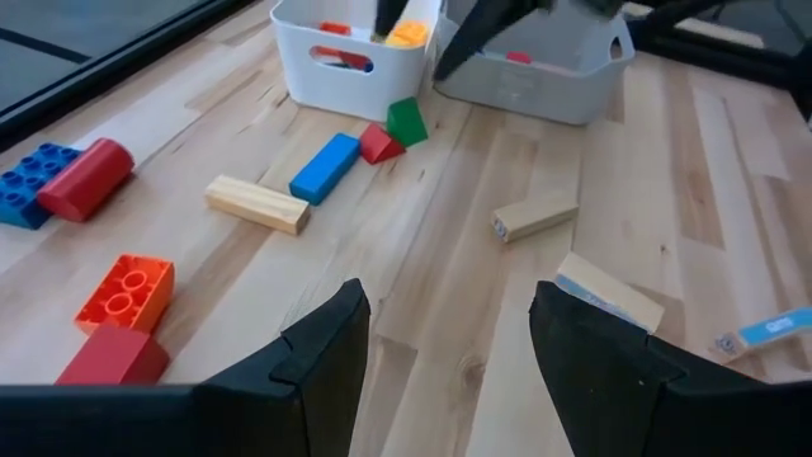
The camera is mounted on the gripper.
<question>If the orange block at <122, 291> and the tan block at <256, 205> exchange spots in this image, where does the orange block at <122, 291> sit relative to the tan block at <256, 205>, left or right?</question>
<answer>right</answer>
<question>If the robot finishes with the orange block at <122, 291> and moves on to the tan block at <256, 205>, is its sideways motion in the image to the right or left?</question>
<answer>right</answer>
